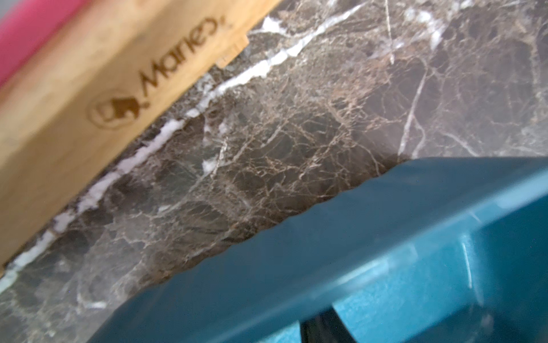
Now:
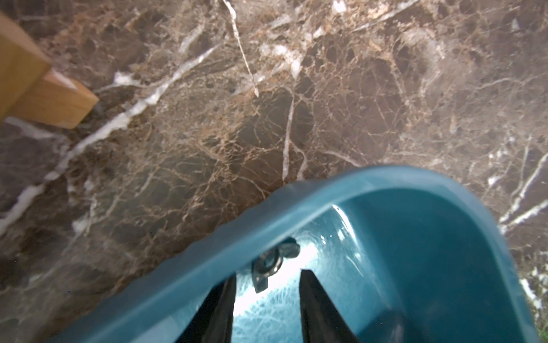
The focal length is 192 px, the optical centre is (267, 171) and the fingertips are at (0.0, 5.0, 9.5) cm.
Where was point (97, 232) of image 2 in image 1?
[222, 175]
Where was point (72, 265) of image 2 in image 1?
[196, 203]
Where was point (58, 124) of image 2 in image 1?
[215, 61]
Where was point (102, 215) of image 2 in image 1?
[229, 160]
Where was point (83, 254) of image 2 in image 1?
[207, 194]
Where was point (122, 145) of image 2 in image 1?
[258, 94]
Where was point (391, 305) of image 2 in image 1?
[483, 301]
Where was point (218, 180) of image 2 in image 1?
[338, 144]
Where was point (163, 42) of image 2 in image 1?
out of view
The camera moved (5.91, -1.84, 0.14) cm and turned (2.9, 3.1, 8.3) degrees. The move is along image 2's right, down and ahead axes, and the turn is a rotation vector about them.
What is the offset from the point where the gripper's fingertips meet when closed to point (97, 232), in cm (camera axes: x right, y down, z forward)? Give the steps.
Same point in image 1: (222, 175)
Lens distortion: small
With the camera's turn undone = (222, 175) rotated by (-2.9, -3.1, -8.3) degrees = (213, 192)
Shift in x = 213 - 97 = 116 px
Pixels from centre = 213 - 267 = -54 px
Depth = (focal length · move right - pixels from centre · move ahead) / shift = (192 · 5.91 - (-54) · 0.14) / 116 = (1134.72 - (-7.56)) / 116 = 1142.28 / 116 = 9.8 cm
Right of the camera ≈ -8.7 cm
Down from the camera ≈ 2.9 cm
Offset = (right, down, depth) - fingertips = (-8.7, 2.9, 9.8) - (0.0, 5.0, 9.5) = (-8.7, -2.1, 0.3) cm
If I closed now, would that point be between the fingertips? no
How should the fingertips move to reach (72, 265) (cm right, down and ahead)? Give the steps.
Same point in image 1: (196, 203)
Lens distortion: small
With the camera's turn undone = (196, 203) rotated by (-2.9, -3.1, -8.3) degrees = (189, 225)
Shift in x = 189 - 72 = 117 px
Pixels from centre = 189 - 267 = -78 px
Depth = (focal length · move right - pixels from centre · move ahead) / shift = (192 · 5.91 - (-78) · 0.14) / 117 = (1134.72 - (-10.92)) / 117 = 1145.64 / 117 = 9.8 cm
Right of the camera ≈ -10.0 cm
Down from the camera ≈ 4.5 cm
Offset = (right, down, depth) - fingertips = (-10.0, 4.5, 9.8) - (0.0, 5.0, 9.5) = (-10.0, -0.5, 0.3) cm
If I closed now, would that point be between the fingertips? no
